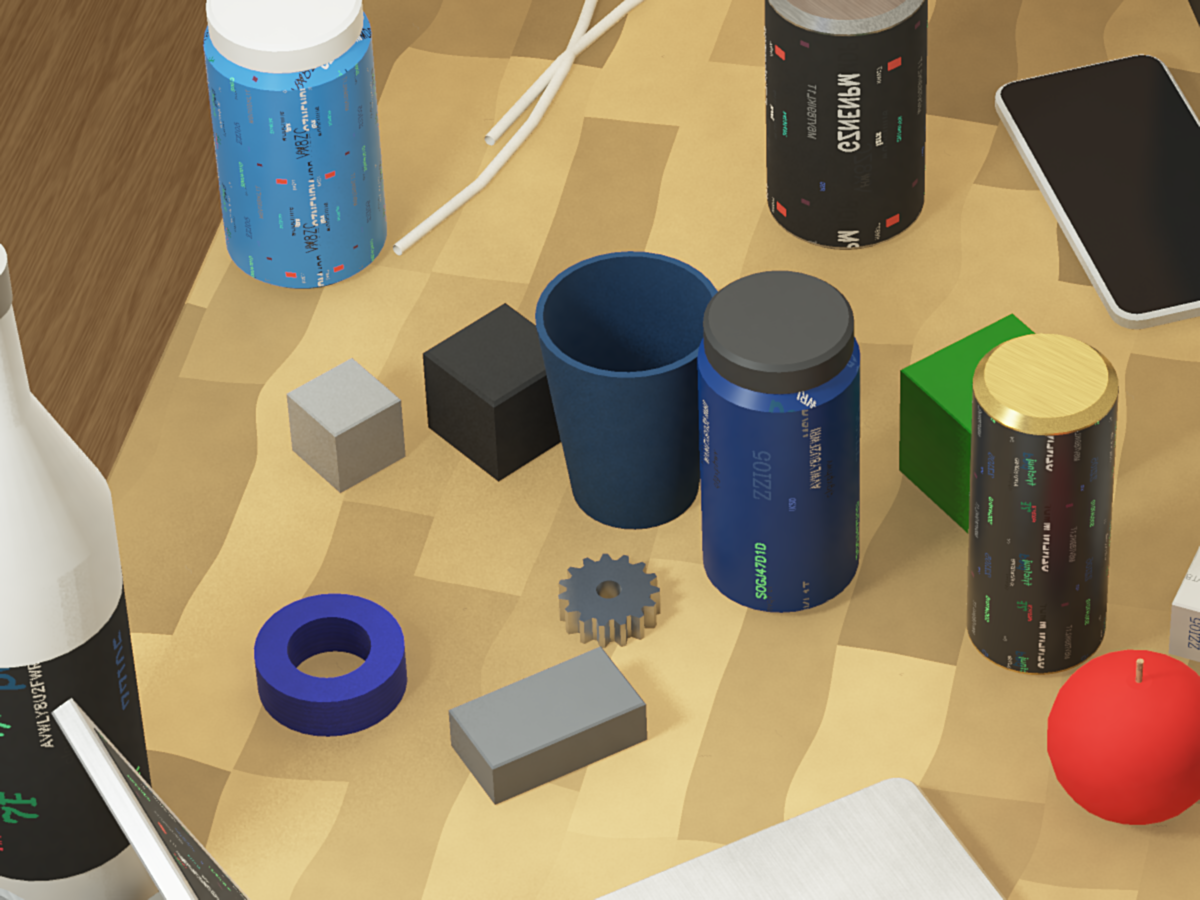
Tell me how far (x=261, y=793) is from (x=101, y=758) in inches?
10.79

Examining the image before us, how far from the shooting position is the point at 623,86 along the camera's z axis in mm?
2149

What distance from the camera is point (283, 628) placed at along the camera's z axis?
189.2 centimetres

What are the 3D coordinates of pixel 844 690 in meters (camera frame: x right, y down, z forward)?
(0.093, 0.091, 1.886)

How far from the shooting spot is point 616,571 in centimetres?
191.9

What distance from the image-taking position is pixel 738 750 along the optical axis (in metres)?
1.865

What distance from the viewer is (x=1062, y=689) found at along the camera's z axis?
182.1cm

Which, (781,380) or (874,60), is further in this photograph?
(874,60)

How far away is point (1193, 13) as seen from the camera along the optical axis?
2.173 m

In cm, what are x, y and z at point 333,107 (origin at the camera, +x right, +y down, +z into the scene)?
(-10.7, -13.7, 199.3)

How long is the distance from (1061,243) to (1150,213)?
3.9cm

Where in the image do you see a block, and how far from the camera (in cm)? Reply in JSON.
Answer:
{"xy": [492, 393], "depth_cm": 194.8}

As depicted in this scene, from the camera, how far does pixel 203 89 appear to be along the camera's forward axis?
321.9cm

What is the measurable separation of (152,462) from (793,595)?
272 mm

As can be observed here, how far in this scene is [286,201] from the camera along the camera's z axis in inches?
79.51

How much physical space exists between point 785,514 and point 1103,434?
0.133 m

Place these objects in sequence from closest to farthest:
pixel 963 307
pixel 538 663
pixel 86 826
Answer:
pixel 86 826, pixel 538 663, pixel 963 307

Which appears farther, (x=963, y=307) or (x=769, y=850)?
(x=963, y=307)
